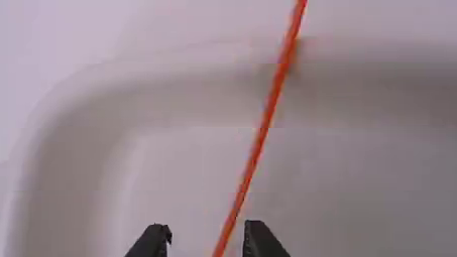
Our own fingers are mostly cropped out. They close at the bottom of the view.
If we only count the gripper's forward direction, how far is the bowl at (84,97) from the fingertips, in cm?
6.7 cm.
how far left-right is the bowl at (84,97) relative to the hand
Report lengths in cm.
4.8 cm to the left.
